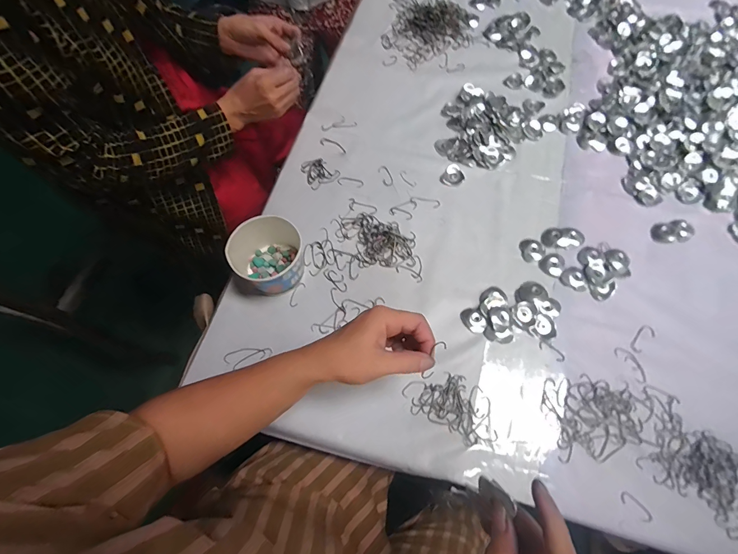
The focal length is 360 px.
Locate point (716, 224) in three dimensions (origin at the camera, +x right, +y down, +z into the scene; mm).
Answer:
(522, -78, 533)

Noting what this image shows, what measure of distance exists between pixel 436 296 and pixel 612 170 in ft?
1.219

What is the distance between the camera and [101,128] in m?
0.486

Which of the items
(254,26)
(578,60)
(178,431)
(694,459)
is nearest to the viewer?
(178,431)

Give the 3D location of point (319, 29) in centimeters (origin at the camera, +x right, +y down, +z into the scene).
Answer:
(-13.8, -68.6, 98.6)

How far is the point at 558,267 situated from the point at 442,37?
1.729ft

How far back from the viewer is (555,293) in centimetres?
49.6

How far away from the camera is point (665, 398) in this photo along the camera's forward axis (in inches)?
17.20

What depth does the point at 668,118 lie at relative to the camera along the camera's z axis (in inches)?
23.44

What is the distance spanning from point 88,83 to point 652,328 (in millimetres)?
802

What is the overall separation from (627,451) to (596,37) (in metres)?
0.760

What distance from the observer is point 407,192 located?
1.873 feet

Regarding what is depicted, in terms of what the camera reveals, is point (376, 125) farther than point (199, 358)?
Yes

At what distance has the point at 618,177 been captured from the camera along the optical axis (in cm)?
57.5

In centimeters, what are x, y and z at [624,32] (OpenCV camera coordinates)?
(50.3, -48.1, 69.9)

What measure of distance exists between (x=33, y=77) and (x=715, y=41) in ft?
3.581

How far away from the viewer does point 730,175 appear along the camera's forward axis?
0.549 meters

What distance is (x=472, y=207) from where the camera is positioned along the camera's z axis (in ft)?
1.829

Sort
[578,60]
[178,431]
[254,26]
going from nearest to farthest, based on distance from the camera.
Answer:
[178,431], [254,26], [578,60]

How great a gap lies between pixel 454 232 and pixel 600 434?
317mm

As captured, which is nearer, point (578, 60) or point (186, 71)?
point (186, 71)

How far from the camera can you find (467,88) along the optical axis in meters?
0.646

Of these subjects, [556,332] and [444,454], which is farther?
[556,332]
